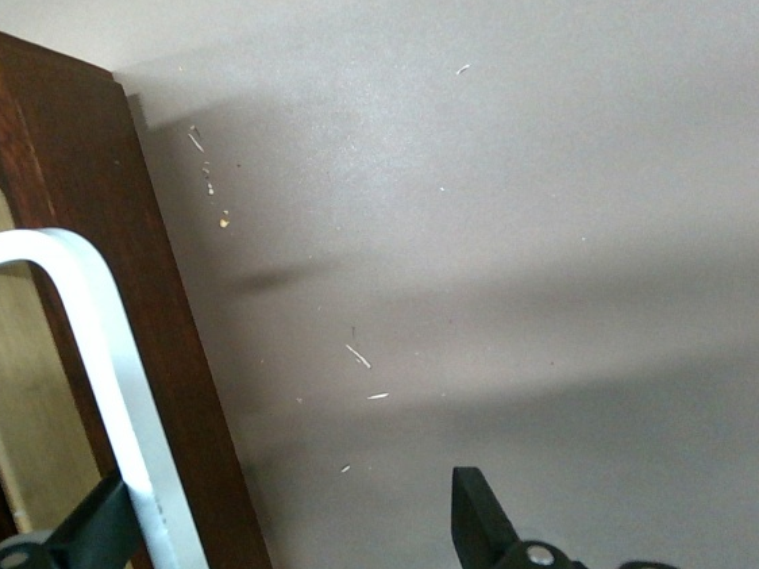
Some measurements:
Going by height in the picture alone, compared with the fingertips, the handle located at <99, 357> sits higher.
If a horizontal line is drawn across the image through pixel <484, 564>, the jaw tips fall above it.
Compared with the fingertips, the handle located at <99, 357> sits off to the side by 5.0 centimeters left.
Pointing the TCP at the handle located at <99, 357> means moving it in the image up.
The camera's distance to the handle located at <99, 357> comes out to 13.5 centimeters.
